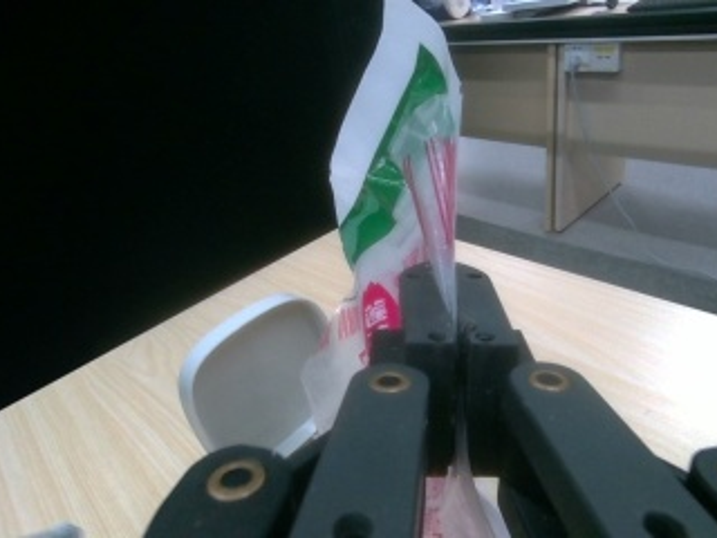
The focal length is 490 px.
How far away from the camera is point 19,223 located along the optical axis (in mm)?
582

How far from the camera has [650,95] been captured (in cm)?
134.3

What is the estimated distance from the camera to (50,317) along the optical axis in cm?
63.1

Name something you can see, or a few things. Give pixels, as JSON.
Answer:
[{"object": "film", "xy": [413, 191]}]

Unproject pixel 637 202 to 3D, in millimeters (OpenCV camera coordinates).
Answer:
(1116, -264, 1865)

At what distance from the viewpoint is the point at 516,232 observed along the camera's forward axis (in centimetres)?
185.7

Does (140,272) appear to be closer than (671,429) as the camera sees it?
No

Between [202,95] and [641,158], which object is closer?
[202,95]

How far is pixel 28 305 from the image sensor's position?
61.3cm

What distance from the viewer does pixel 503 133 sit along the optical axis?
1.762 metres

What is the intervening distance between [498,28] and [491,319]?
1.596 metres

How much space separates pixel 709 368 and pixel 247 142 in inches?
25.15

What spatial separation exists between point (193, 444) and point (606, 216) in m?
1.827

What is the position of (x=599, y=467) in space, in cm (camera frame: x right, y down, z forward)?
(2.7, 2.2, 5.2)

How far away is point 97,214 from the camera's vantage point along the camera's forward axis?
2.076 ft

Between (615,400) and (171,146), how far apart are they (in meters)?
0.604

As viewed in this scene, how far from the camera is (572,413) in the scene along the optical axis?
6.1cm

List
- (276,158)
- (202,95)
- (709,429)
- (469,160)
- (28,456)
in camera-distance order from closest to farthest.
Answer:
(709,429)
(28,456)
(202,95)
(276,158)
(469,160)
